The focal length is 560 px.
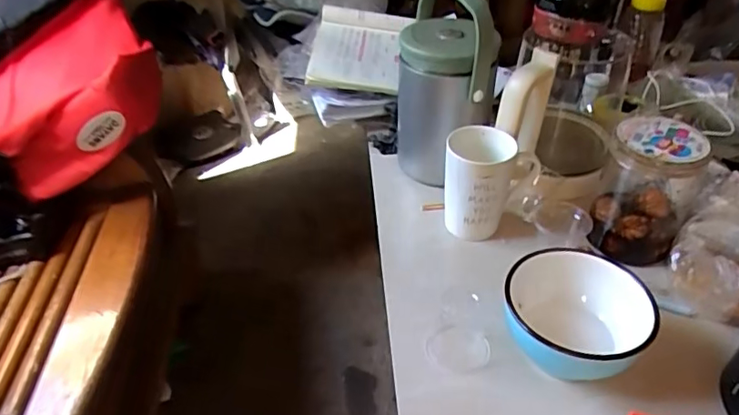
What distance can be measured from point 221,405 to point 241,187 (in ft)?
2.081

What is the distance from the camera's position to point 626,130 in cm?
62.7

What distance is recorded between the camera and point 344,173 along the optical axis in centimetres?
150.8

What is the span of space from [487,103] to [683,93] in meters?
0.355

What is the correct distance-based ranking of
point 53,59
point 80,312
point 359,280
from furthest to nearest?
1. point 359,280
2. point 53,59
3. point 80,312

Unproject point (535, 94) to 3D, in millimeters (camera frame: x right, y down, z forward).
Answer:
(203, -138, 681)

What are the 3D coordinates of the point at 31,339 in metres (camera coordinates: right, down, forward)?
(-0.469, 0.184, 0.774)

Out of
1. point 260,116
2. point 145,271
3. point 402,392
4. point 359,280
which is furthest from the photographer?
point 260,116

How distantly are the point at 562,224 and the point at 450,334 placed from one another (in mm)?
210

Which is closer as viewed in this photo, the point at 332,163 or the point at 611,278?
the point at 611,278

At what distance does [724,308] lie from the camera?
584 mm

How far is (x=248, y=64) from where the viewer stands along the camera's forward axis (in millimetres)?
1686

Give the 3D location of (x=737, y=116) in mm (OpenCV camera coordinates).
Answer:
(536, -132, 813)

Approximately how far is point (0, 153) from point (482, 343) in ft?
2.526

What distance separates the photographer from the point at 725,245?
2.008ft

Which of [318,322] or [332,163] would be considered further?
[332,163]

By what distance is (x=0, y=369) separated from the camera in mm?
754

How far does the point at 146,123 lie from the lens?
91.9 cm

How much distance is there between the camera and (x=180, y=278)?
1.117 meters

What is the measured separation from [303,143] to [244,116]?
19.8cm

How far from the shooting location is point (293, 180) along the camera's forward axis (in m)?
1.551

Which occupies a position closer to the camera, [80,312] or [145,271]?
[80,312]

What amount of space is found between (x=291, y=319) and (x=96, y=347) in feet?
1.596
